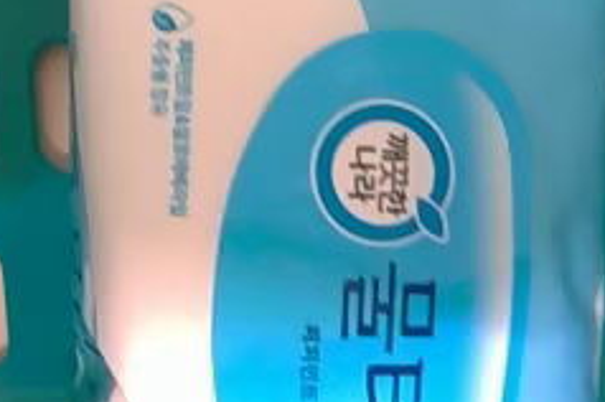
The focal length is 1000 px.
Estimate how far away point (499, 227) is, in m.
0.145
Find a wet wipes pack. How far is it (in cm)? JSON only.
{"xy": [344, 62], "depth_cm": 13.9}
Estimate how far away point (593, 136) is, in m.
0.152
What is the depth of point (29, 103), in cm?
17.8
